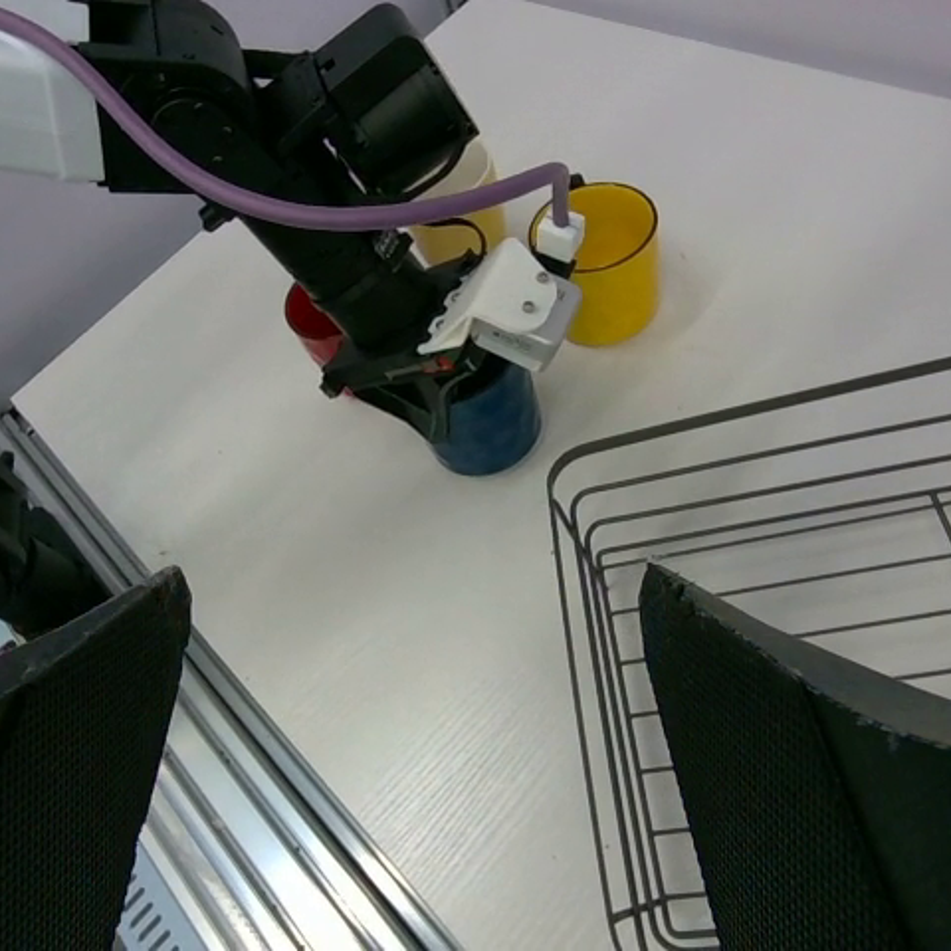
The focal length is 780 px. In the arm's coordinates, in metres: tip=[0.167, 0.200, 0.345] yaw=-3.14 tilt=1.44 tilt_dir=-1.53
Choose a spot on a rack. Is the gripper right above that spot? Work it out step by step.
Rack: at (870, 514)
Where the gripper would land: (597, 833)
Gap right in the picture ~ 0.183 m
Gap up in the picture ~ 0.166 m
Picture right, in the arm's axes = (cos(yaw), sin(yaw)) = (cos(-3.14), sin(-3.14)) = (-1.000, -0.002)
Picture up, in the arm's axes = (-sin(yaw), cos(yaw)) = (0.002, -1.000)
Move = gap right * picture right + gap up * picture up = 0.183 * (-1.000, -0.002) + 0.166 * (0.002, -1.000) = (-0.183, -0.166) m
New position = tip + move = (0.167, 0.200) + (-0.183, -0.166) = (-0.016, 0.034) m
Length of the move = sqrt((-0.183)**2 + (-0.166)**2) = 0.247 m
Lined up (within 0.02 m)? 0.247 >= 0.02, so no
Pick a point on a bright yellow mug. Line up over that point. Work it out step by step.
Bright yellow mug: at (615, 272)
Where the gripper would land: (597, 833)
Gap right in the picture ~ 0.062 m
Gap up in the picture ~ 0.331 m
Picture right, in the arm's axes = (cos(yaw), sin(yaw)) = (cos(-3.14), sin(-3.14)) = (-1.000, -0.002)
Picture up, in the arm's axes = (-sin(yaw), cos(yaw)) = (0.002, -1.000)
Move = gap right * picture right + gap up * picture up = 0.062 * (-1.000, -0.002) + 0.331 * (0.002, -1.000) = (-0.061, -0.331) m
New position = tip + move = (0.167, 0.200) + (-0.061, -0.331) = (0.106, -0.131) m
Length of the move = sqrt((-0.061)**2 + (-0.331)**2) = 0.337 m
Lined up before the move (within 0.02 m)? 0.337 >= 0.02, so no
